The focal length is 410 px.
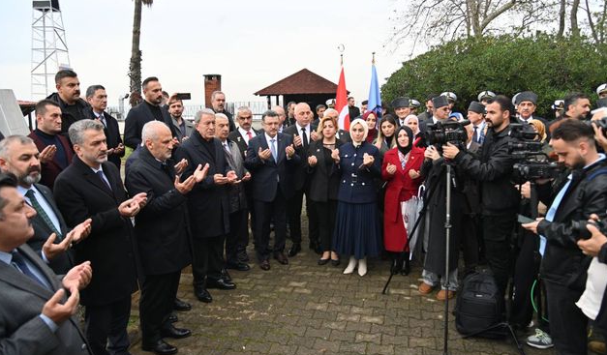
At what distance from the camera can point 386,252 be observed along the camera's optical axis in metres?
6.27

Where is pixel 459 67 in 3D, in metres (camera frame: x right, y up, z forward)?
(4.01, 2.84, 10.52)

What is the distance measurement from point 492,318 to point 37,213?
3908 mm

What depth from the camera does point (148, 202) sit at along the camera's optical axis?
11.5 ft

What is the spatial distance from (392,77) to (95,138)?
39.0 ft

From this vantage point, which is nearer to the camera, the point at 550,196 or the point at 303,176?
the point at 550,196

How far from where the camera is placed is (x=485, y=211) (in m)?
4.12

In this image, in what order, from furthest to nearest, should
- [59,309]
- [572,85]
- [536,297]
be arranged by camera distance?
[572,85] > [536,297] > [59,309]

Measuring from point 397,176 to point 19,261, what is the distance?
4.39 m

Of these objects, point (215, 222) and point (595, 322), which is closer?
point (595, 322)

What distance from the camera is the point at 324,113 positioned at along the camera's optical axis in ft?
19.8

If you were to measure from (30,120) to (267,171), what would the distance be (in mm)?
6124

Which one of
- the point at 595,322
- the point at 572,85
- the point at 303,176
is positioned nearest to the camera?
the point at 595,322

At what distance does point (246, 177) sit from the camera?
544cm

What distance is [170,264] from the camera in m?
3.63

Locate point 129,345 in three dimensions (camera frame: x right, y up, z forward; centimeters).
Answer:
(-156, -151, 364)

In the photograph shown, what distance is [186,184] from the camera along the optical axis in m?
3.60

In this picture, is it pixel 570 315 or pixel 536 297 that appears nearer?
pixel 570 315

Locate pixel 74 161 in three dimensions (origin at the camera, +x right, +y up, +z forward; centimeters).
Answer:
(-175, 13, 311)

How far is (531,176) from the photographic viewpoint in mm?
3255

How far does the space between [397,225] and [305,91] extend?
1293 centimetres

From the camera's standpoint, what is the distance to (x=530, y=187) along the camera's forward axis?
11.4 feet

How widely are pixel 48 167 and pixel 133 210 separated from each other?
1471mm
